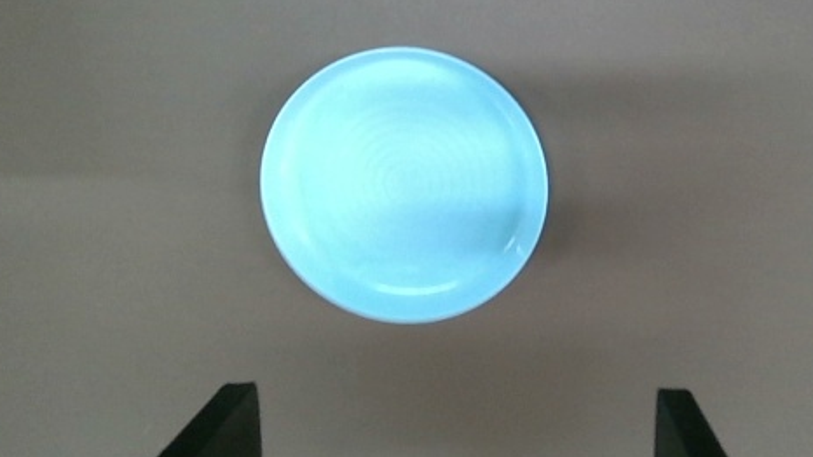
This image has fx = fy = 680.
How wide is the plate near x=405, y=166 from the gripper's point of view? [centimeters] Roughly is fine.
19 cm

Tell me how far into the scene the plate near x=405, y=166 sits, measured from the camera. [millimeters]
448 mm

